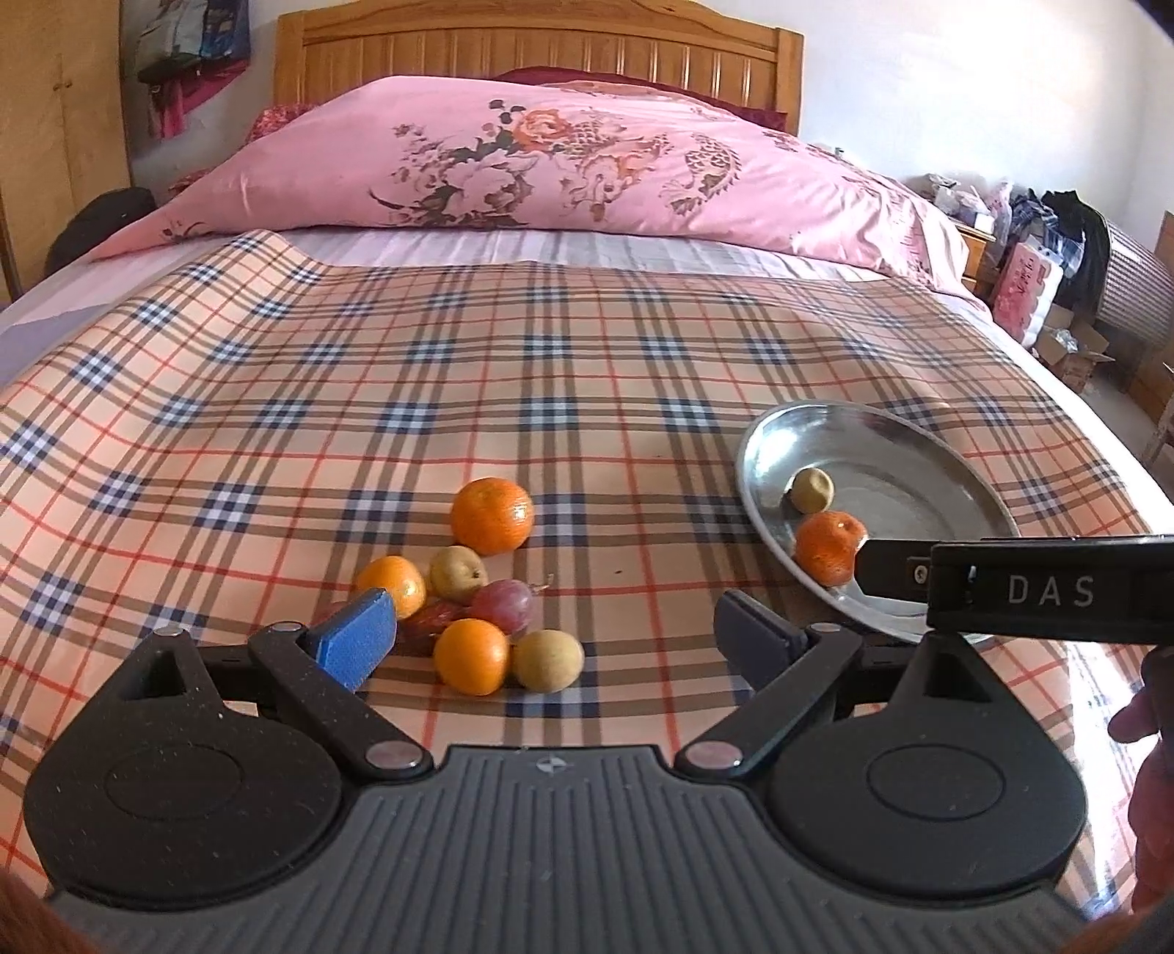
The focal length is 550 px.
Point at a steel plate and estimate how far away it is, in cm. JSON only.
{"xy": [910, 488], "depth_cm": 33.6}
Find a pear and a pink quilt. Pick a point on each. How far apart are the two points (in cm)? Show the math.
Pear: at (458, 571), depth ≈ 24.6 cm
Pink quilt: at (405, 150), depth ≈ 69.7 cm
Difference in the image plane ≈ 54.8 cm
Depth difference = 69.7 - 24.6 = 45.1 cm
Straight-line distance = √(difference in the image plane² + depth difference²) = √(54.8² + 45.1²) = 71.0 cm
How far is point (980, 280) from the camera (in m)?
1.804
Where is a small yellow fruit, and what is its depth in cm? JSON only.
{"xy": [548, 657], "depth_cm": 21.3}
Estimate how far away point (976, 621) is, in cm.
9.1
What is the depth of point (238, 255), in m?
0.533
